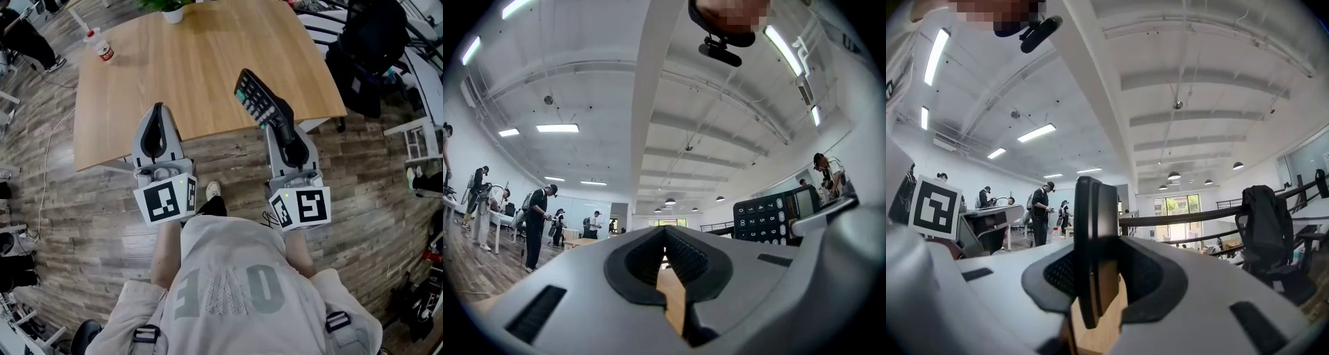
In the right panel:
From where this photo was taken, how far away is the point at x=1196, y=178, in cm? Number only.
667.4
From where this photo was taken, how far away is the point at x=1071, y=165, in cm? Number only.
694.3
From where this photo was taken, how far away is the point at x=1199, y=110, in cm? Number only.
294.9
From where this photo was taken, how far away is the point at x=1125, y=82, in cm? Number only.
220.9
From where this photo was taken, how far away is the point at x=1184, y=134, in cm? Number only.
413.3
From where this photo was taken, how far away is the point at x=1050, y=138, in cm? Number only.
420.4
